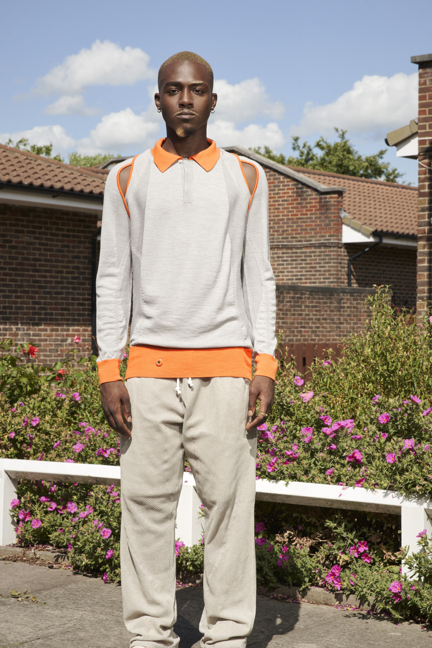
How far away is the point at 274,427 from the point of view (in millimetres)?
4899

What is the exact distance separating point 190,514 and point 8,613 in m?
1.13

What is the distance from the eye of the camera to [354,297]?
21152 millimetres

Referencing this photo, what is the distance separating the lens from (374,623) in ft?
12.8

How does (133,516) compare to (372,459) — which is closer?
(133,516)

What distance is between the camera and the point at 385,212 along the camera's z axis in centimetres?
2634

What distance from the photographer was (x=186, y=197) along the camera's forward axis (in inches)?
124

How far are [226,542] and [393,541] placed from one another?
1561 millimetres

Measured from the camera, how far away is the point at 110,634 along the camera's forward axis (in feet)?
12.0

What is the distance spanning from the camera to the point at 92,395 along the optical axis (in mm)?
6515

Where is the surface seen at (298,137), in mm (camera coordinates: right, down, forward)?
(4722, -10750, 49412)

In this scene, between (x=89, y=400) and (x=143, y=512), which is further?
(x=89, y=400)

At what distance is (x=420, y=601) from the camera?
3767 mm

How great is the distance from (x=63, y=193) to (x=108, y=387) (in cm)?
1224

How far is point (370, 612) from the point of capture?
13.2 feet

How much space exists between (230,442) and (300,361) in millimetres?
9428

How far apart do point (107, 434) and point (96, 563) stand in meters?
1.07

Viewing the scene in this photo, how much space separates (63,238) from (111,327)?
1307 centimetres

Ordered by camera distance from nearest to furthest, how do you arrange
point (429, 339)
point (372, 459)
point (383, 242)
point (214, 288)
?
point (214, 288) → point (372, 459) → point (429, 339) → point (383, 242)

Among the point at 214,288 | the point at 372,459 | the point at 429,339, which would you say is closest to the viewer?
the point at 214,288

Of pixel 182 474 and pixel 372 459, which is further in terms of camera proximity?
pixel 372 459

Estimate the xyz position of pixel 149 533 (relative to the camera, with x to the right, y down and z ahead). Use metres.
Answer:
(-0.24, 0.77, 3.14)

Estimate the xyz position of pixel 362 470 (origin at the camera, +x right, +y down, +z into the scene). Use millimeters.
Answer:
(750, 751, 4394)
